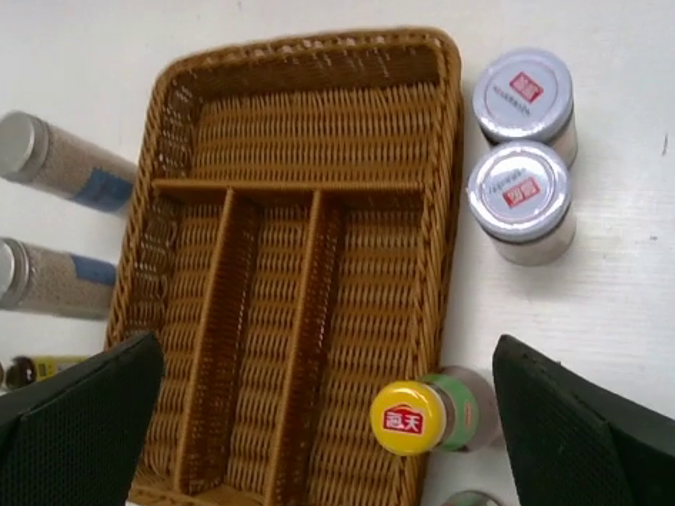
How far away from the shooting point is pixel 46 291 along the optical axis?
46.9 centimetres

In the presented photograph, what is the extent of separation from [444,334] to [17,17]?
0.709m

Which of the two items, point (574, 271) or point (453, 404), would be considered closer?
point (453, 404)

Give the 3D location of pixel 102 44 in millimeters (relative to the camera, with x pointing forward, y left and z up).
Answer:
(675, 278, 245)

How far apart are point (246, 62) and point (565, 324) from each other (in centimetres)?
34.5

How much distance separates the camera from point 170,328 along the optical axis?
538 millimetres

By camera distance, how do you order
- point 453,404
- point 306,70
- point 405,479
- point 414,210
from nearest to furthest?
point 453,404
point 405,479
point 414,210
point 306,70

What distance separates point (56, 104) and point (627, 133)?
0.626 metres

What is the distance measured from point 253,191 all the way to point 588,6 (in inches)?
12.03

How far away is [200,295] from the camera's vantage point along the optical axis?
1.750ft

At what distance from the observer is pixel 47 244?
64.4 centimetres

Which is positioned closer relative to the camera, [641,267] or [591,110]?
[641,267]

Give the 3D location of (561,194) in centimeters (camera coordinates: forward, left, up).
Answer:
(32.9, -13.3, 3.5)

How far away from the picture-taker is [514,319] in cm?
41.4

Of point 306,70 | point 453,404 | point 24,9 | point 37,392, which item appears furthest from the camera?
point 24,9

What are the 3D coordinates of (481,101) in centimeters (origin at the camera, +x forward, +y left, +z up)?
(36.5, -9.3, 9.8)

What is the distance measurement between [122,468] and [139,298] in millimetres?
416

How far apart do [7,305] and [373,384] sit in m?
0.301

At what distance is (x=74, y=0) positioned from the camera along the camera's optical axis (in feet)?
2.341

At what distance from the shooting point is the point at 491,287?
42.6cm

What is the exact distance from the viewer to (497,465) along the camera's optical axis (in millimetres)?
396

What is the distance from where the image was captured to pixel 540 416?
11.0 centimetres

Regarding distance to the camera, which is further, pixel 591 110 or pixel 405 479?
pixel 591 110
